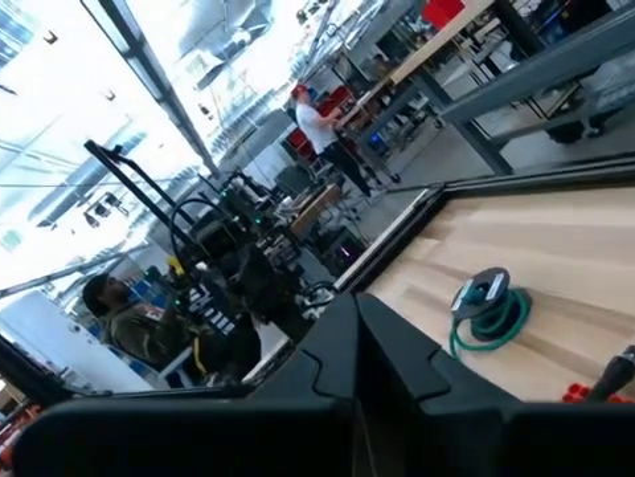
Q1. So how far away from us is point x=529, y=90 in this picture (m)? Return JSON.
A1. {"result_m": 1.55}

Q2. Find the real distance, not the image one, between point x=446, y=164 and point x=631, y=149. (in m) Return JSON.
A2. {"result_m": 2.18}

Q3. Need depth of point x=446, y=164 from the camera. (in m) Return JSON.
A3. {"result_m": 4.10}

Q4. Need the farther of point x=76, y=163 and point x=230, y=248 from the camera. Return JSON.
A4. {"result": "point x=76, y=163"}

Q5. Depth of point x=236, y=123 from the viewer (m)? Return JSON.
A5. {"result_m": 4.92}

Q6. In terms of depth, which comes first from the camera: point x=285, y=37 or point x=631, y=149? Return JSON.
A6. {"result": "point x=631, y=149"}

